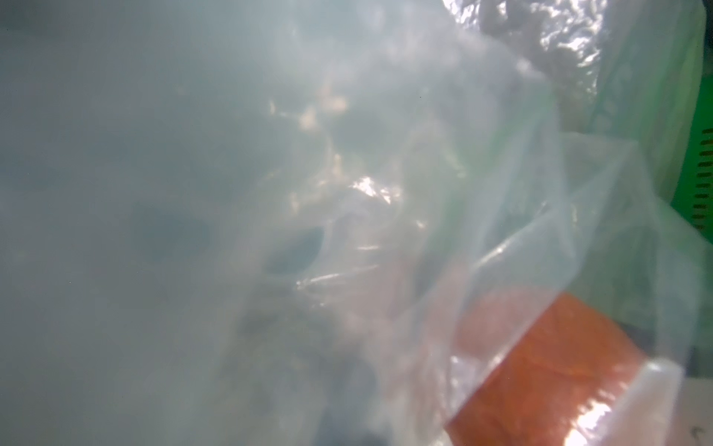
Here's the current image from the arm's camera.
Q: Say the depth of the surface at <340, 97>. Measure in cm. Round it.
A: 6 centimetres.
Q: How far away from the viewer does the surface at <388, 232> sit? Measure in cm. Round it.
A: 7 centimetres.
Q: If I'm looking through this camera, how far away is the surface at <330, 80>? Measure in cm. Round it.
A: 6 centimetres.
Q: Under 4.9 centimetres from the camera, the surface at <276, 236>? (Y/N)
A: N.
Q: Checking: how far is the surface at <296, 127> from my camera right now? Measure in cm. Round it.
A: 6 centimetres.
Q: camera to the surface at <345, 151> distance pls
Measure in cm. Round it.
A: 6 centimetres.
